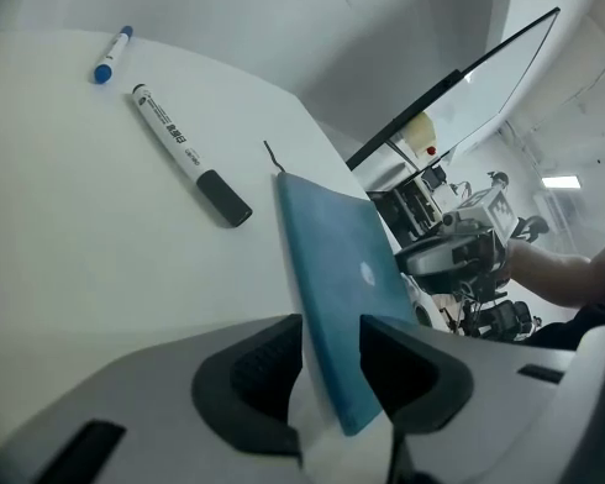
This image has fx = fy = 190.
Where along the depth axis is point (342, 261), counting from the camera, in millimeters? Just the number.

150

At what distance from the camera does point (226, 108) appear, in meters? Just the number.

0.184

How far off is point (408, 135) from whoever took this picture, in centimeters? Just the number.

47.4

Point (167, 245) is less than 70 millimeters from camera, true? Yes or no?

no

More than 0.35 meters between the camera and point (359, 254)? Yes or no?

no

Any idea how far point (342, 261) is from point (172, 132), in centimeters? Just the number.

16.0

